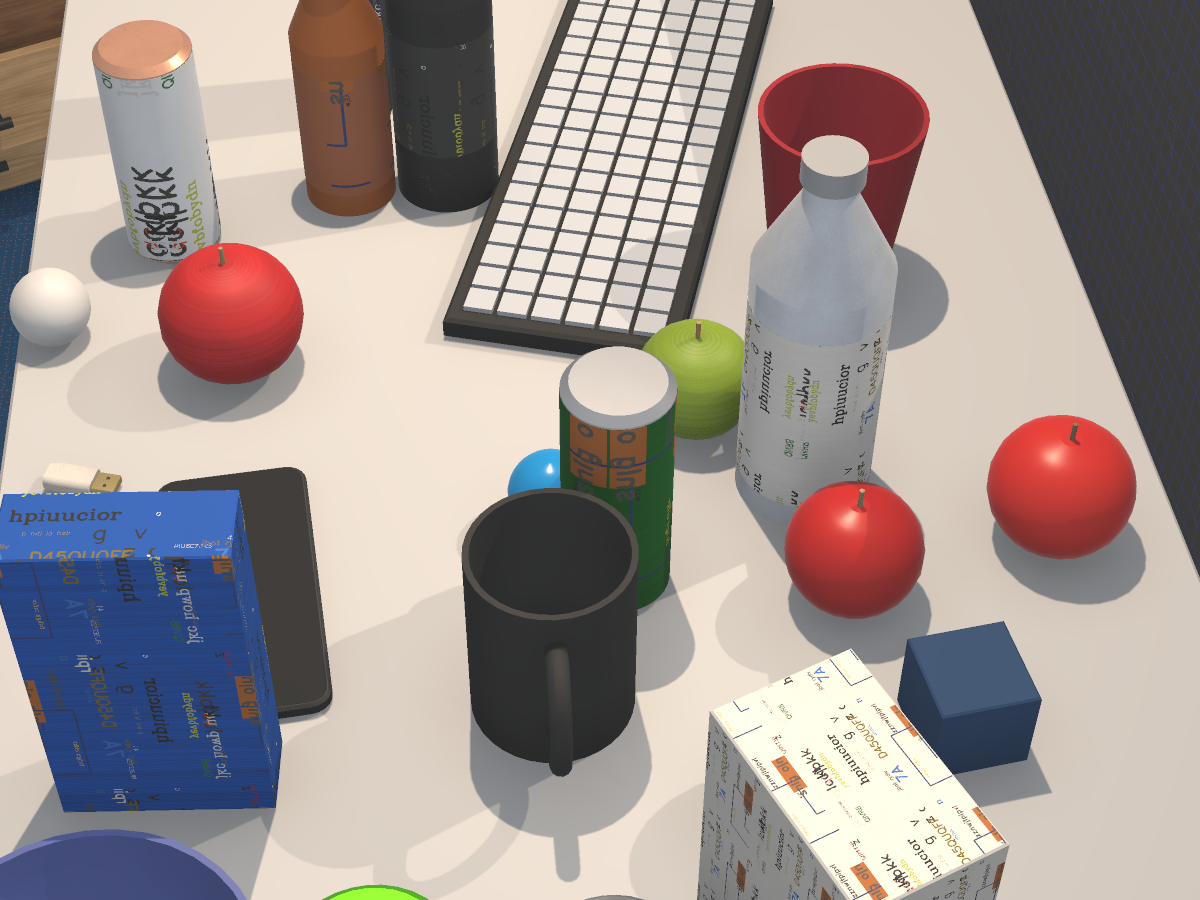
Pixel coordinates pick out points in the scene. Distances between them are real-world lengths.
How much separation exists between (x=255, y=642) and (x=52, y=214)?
1.470 ft

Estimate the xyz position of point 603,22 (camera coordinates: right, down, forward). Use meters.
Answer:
(0.002, -0.274, 1.343)

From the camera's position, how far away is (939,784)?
72.9cm

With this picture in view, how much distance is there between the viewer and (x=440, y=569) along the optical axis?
1.04 meters

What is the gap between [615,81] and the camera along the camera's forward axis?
129.6 cm

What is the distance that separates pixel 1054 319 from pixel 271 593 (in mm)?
462

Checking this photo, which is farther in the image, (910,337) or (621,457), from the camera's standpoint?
(910,337)

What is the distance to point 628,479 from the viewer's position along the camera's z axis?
3.102 ft

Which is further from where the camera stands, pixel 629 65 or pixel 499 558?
pixel 629 65

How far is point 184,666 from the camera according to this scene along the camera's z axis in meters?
0.86

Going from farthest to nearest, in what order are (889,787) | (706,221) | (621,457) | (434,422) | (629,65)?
(629,65), (706,221), (434,422), (621,457), (889,787)

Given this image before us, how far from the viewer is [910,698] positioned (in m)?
0.96

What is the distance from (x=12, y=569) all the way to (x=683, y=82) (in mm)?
618

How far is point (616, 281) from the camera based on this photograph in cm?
116.4

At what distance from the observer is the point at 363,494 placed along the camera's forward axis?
1.07 m

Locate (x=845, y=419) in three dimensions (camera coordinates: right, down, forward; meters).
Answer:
(0.118, -0.015, 1.007)

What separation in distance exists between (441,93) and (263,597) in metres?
0.32
